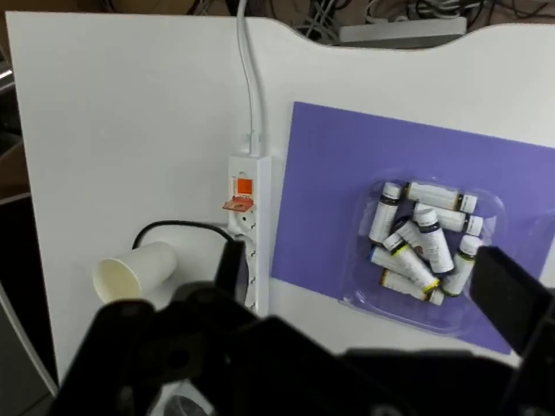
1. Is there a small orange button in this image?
yes
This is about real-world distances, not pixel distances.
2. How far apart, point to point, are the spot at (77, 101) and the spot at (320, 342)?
about 0.537 m
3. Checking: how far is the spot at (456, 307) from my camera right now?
about 0.528 m
